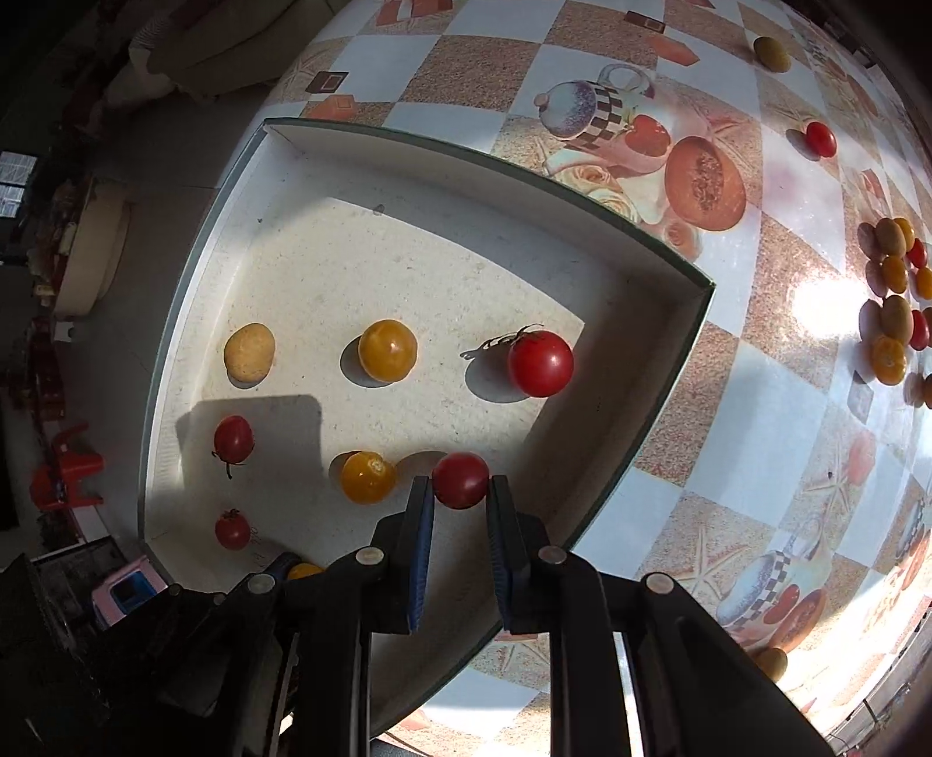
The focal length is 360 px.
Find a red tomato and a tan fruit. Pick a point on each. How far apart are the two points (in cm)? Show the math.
Red tomato: pixel (461, 474), depth ≈ 11.5 cm
Tan fruit: pixel (250, 348), depth ≈ 13.8 cm
Gap in the image plane ≈ 10.3 cm
Depth gap = 13.8 - 11.5 = 2.3 cm
Distance = √(gap in the image plane² + depth gap²) = √(10.3² + 2.3²) = 10.6 cm
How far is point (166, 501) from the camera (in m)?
0.187
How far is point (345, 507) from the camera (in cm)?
15.3
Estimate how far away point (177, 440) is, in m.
0.180
